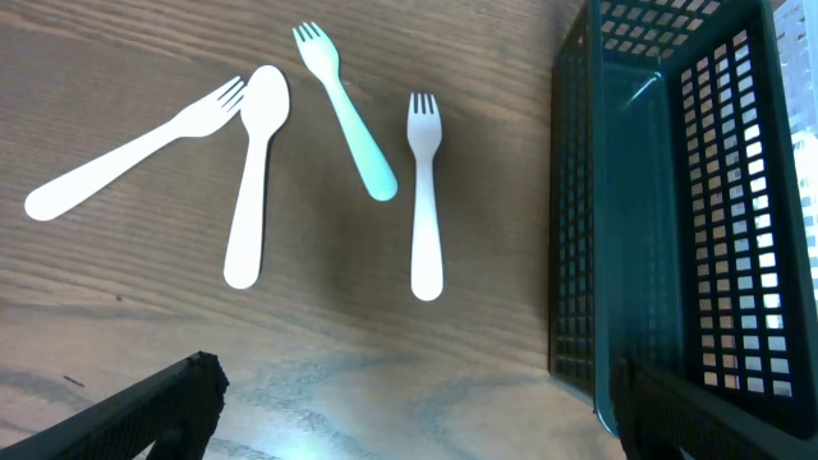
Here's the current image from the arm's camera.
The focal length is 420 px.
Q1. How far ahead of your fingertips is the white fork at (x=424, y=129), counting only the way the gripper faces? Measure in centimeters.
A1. 25 centimetres

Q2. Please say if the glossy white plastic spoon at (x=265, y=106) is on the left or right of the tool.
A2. Left

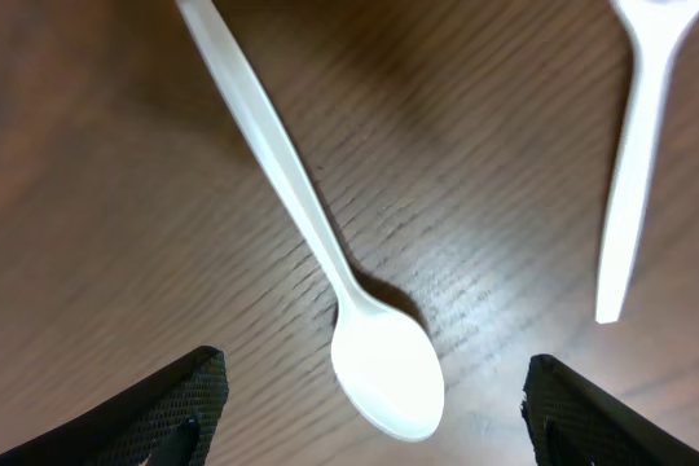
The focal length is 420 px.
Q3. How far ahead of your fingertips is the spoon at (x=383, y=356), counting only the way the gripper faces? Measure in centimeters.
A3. 5 centimetres

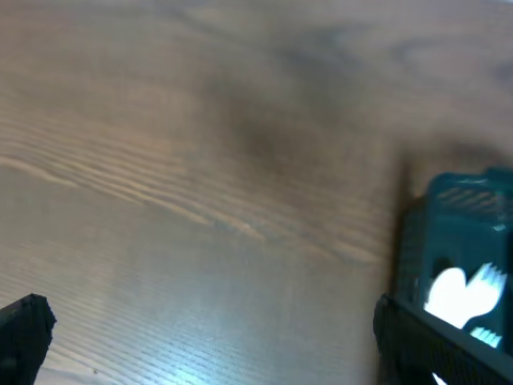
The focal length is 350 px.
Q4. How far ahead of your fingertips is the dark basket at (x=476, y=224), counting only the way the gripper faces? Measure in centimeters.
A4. 23 centimetres

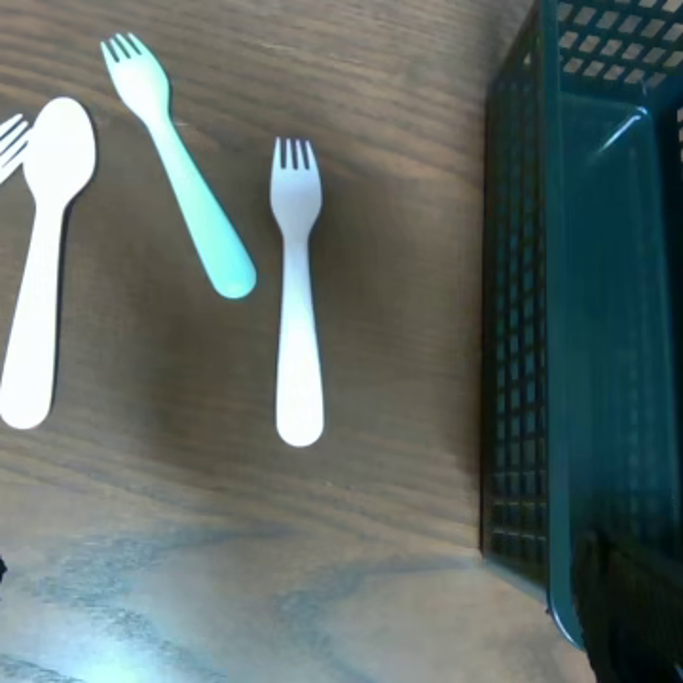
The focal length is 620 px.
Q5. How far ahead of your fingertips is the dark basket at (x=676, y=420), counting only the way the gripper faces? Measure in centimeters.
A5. 19 centimetres

